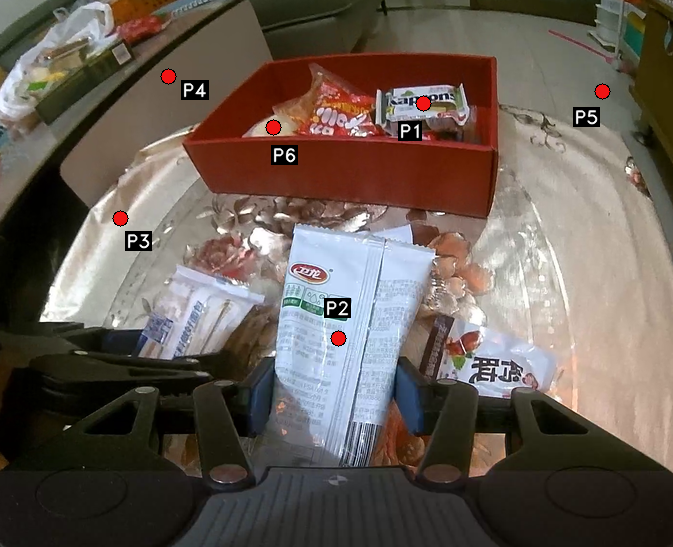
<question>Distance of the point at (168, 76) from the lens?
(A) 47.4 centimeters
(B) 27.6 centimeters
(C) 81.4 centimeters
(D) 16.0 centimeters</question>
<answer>(A)</answer>
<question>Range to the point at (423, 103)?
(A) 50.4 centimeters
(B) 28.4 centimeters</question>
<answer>(B)</answer>
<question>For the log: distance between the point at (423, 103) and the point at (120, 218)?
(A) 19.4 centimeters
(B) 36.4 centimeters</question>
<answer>(B)</answer>
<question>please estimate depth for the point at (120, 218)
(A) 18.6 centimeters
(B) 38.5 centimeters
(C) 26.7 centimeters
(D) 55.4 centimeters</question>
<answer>(B)</answer>
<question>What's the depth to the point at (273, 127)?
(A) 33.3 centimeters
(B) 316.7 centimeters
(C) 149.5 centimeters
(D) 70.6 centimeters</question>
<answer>(A)</answer>
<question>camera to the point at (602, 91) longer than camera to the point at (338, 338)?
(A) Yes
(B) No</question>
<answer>(A)</answer>
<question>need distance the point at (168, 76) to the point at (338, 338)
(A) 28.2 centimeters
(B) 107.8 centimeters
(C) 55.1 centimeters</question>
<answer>(C)</answer>
